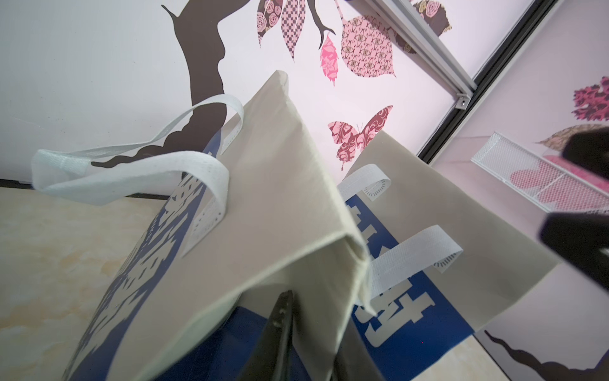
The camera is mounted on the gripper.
Is the spot at pixel [426, 76] farther from the camera than the spot at pixel [502, 271]? Answer yes or no. -> yes
At what distance from the camera does the spot at pixel [277, 303] appear? Roughly is fine. -> roughly 75 millimetres
For this image, determine the depth of the spot at pixel [483, 234]. Roughly is fine. -> roughly 179 millimetres
Distance of the spot at pixel [231, 48] from camera < 440 millimetres? Answer yes or no. -> yes
